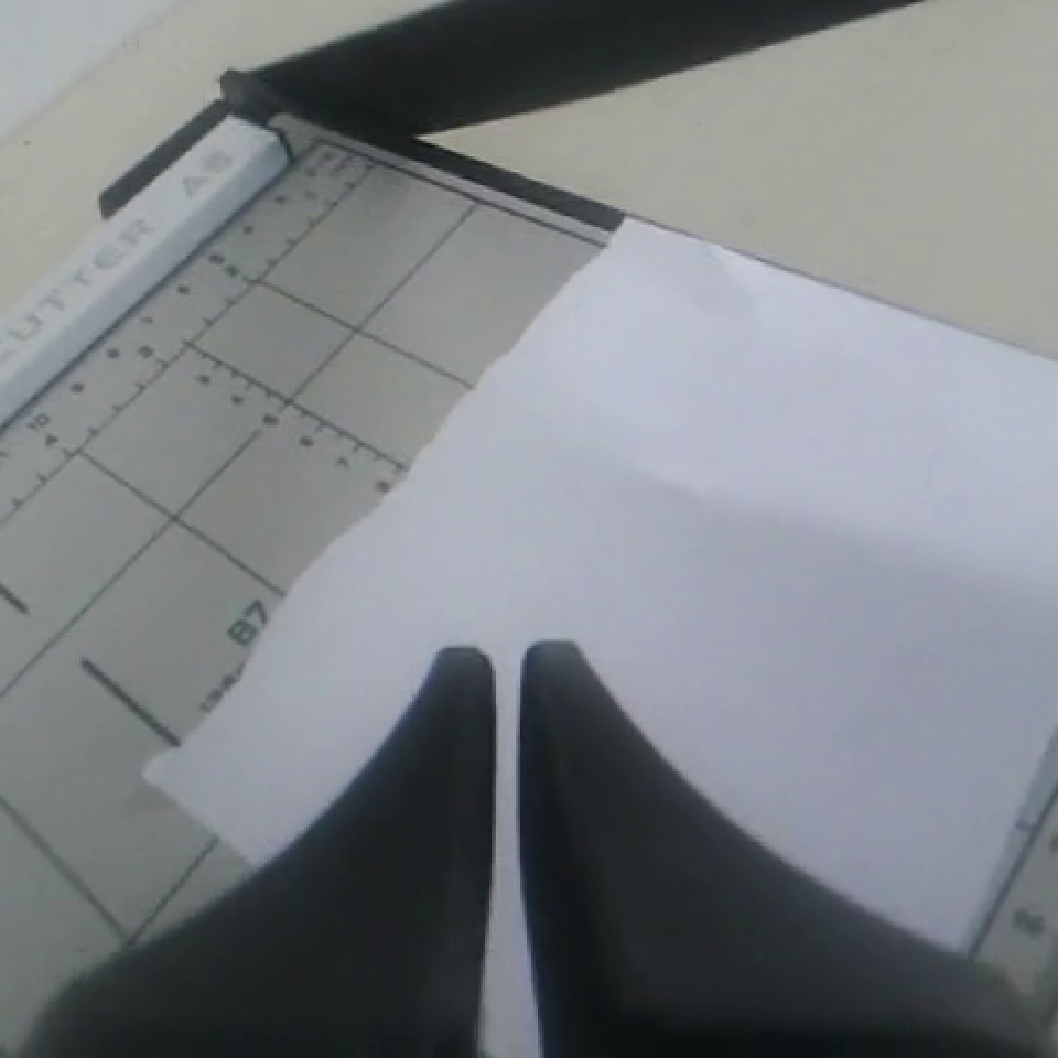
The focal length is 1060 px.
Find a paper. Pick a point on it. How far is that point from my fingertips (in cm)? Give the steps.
Where the fingertips would meet: at (491, 729), depth: about 12.1 cm
Paper: at (829, 527), depth: about 16.2 cm
Forward = object depth - fingertip depth = 16.2 - 12.1 = 4.1 cm
Right of the fingertips: about 5.1 cm
Down from the fingertips: about -2.1 cm
Straight-line distance = sqrt(forward^2 + right^2 + down^2) = sqrt(4.1^2 + 5.1^2 + (-2.1)^2) = 6.9 cm
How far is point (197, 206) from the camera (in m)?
0.233
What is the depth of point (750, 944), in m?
0.062
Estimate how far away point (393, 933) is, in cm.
6.2
